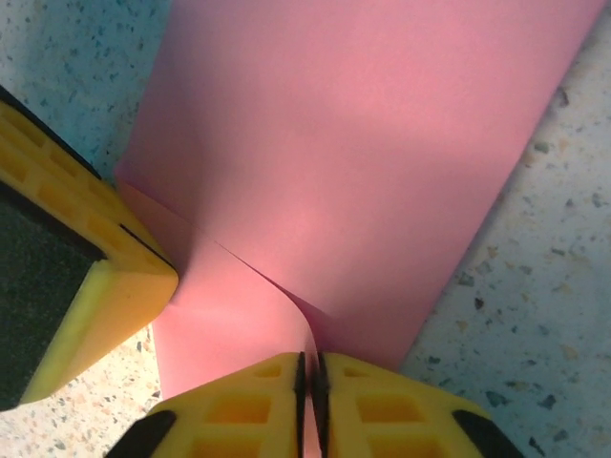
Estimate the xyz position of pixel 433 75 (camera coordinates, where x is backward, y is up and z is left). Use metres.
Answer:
(-0.082, 0.035, -0.028)

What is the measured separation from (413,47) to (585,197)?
0.158 feet

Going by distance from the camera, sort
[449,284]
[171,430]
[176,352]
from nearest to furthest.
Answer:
[171,430]
[449,284]
[176,352]

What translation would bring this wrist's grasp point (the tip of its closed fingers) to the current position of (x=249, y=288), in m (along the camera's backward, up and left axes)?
(-0.008, 0.020, 0.017)

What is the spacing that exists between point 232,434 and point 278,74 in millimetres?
82

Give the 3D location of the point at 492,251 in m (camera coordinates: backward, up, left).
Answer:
(-0.081, -0.004, -0.040)

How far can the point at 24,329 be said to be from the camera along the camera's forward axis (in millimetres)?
66

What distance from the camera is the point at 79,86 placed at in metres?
0.121

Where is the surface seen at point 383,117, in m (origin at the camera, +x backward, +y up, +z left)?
(-0.087, 0.027, -0.018)

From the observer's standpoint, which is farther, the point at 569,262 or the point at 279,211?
the point at 279,211

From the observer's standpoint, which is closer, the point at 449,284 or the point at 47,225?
the point at 47,225

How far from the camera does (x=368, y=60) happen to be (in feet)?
0.287

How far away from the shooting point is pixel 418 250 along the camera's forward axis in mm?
85

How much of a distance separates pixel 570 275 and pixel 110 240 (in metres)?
0.096

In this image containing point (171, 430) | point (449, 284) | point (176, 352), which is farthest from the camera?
point (176, 352)

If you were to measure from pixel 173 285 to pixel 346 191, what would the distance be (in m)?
0.054

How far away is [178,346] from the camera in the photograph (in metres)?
0.109

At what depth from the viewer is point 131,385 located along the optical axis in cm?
11.7

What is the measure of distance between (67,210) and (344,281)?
0.201 feet

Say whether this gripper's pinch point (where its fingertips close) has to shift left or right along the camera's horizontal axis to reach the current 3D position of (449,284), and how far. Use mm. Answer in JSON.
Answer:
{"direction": "right", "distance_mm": 31}

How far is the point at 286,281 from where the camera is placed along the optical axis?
97 millimetres

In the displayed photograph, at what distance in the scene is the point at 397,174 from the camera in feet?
0.282

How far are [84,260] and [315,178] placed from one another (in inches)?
2.09

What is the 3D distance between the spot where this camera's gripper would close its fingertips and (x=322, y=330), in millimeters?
10

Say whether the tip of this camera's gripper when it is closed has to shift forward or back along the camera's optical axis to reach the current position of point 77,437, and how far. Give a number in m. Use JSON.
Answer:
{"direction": "forward", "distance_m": 0.033}

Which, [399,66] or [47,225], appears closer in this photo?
[47,225]

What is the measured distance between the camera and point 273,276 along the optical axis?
0.098 metres
